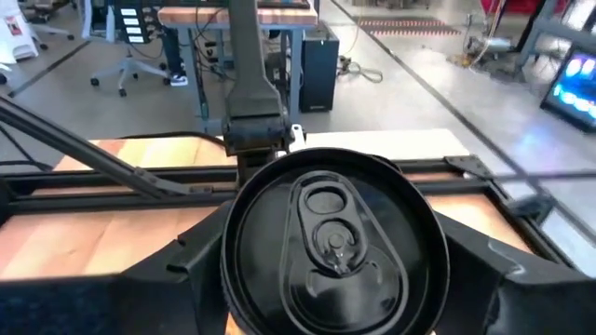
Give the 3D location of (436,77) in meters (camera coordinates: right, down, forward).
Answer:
(1.449, -0.933, 3.159)

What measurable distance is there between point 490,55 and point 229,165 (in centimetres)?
407.4

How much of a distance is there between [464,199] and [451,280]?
18.21 inches

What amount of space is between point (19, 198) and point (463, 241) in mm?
587

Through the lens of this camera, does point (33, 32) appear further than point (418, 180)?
Yes

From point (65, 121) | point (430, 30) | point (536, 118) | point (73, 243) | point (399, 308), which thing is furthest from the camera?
point (430, 30)

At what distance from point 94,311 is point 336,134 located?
0.601 m

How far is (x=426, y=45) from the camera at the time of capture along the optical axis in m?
3.999

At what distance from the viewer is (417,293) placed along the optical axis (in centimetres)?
7.7

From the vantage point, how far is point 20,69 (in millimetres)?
3046

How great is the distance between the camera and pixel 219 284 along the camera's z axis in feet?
0.254

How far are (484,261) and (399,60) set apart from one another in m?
3.881

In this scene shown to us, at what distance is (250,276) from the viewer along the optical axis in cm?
7.7

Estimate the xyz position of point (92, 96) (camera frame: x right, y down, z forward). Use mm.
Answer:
(-1781, -607, 2590)

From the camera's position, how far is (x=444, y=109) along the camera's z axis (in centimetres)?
258.7

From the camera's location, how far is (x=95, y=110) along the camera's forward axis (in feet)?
7.877

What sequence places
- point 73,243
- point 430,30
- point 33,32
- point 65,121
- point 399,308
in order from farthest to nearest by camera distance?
point 430,30 > point 33,32 > point 65,121 > point 73,243 > point 399,308

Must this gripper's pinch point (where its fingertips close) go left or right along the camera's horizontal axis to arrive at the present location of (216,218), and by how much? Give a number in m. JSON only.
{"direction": "left", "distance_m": 0.034}

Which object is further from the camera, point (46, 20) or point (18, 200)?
point (46, 20)

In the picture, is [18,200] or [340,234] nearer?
[340,234]

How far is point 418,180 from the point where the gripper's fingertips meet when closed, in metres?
0.439

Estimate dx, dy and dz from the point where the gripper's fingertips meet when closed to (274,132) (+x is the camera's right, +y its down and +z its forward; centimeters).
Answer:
(-4.1, -6.1, 27.0)

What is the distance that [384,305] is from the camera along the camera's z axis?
73 mm

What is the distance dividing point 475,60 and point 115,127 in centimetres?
375.2

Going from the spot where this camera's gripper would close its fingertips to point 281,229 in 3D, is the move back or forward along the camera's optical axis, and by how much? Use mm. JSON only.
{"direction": "back", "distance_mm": 27}

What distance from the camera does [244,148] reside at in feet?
1.282

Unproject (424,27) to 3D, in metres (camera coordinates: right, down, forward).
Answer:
(1.952, -2.159, 4.656)
